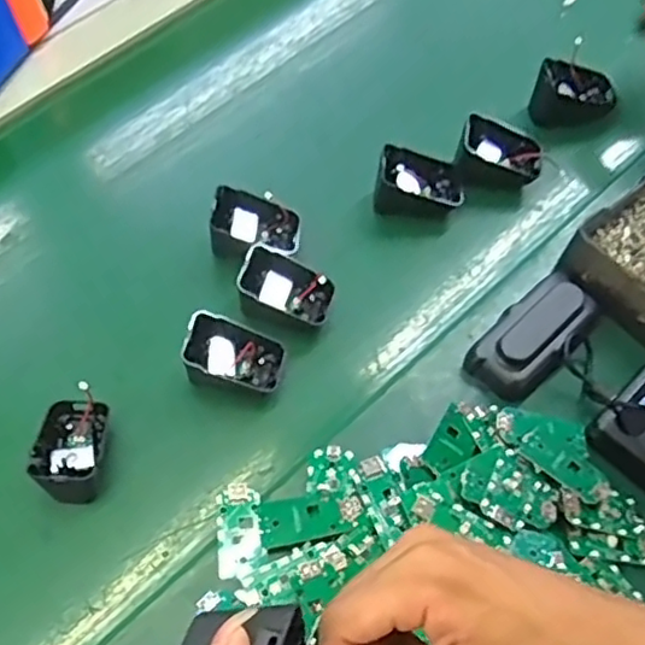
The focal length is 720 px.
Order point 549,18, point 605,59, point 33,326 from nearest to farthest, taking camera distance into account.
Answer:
point 33,326, point 549,18, point 605,59

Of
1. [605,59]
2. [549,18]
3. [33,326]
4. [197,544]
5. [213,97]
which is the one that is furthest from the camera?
[605,59]

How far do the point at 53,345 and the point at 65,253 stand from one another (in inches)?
3.25

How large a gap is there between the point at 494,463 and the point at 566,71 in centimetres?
36.5

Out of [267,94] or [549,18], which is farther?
[549,18]

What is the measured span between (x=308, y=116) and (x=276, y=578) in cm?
41.9

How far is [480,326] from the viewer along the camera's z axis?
563mm

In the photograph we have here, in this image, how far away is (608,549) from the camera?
0.46m

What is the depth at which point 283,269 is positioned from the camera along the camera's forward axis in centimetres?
54.8

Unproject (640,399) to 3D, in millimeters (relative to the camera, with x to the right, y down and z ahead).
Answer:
(219, 57, 514)

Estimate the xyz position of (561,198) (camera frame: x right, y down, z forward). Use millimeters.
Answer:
(196, -95, 645)

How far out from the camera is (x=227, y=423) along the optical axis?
0.51 meters

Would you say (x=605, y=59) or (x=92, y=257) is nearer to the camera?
(x=92, y=257)

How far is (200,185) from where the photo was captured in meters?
0.62

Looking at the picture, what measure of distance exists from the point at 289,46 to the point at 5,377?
0.41 metres

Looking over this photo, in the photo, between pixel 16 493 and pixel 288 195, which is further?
pixel 288 195

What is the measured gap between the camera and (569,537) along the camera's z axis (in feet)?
1.51

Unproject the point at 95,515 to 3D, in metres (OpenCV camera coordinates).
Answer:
(-0.156, 0.133, 0.468)

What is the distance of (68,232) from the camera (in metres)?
0.58

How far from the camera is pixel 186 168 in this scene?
2.072 ft

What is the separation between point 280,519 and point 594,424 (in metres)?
0.23

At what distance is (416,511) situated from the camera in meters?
0.44

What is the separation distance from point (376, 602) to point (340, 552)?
0.18 meters
